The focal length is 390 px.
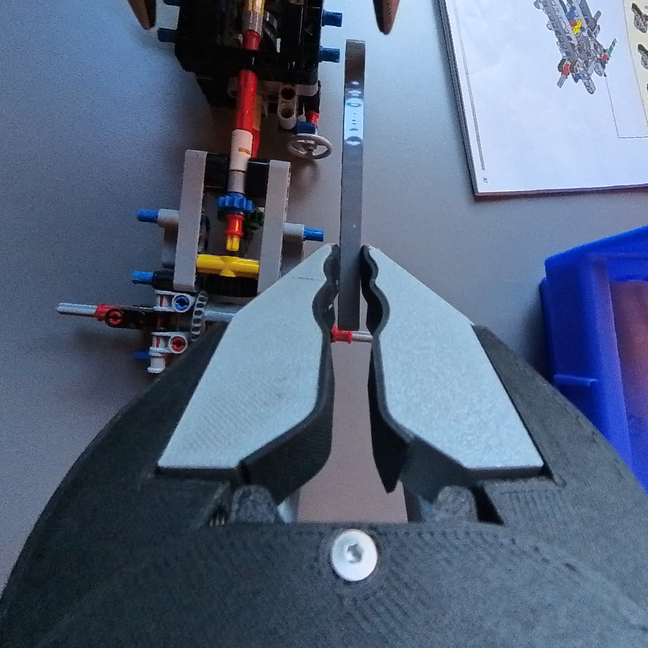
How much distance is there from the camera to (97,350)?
0.18m

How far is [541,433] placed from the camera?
70mm

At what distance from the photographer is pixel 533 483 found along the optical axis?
2.48 inches

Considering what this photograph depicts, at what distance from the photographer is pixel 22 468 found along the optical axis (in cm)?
17.7

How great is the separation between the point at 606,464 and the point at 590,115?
0.888 feet

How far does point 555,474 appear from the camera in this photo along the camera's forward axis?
6.4 centimetres

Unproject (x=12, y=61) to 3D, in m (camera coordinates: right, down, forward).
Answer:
(-0.141, -0.121, 0.178)

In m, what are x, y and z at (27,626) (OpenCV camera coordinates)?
(-0.035, 0.035, 0.053)

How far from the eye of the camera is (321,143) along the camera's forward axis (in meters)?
0.19

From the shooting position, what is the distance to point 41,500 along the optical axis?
0.18 meters

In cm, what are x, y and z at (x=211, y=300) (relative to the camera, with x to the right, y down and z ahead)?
(-4.5, -1.1, 16.5)

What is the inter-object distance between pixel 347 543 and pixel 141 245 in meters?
0.17

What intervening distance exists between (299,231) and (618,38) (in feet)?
0.94

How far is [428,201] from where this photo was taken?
0.21 m

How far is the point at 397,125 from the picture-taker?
0.699ft
